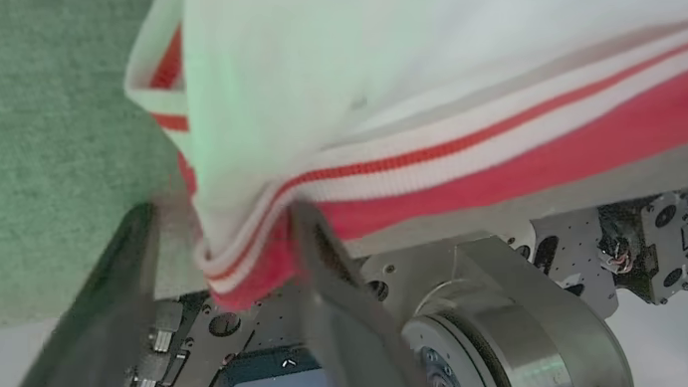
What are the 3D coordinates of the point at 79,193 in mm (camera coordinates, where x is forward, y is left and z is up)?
(91, 54, -1)

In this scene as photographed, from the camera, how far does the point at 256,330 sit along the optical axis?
0.379 meters

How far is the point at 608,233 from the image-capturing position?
575mm

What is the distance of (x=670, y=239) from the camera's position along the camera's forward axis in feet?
1.876

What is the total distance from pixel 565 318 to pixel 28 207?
404 mm

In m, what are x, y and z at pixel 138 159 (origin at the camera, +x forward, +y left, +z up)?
(0.092, 0.041, 0.006)

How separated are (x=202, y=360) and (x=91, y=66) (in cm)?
32.7

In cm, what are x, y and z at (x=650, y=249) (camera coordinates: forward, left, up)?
(57.2, -30.4, -5.4)

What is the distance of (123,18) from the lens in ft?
0.243

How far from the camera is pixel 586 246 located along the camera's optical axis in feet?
1.889

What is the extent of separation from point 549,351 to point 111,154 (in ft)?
1.231

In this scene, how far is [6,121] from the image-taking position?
0.076m

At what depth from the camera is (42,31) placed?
7.0 cm

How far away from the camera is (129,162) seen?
0.091 m

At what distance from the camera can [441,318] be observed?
1.385 feet

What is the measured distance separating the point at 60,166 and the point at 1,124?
1.4cm
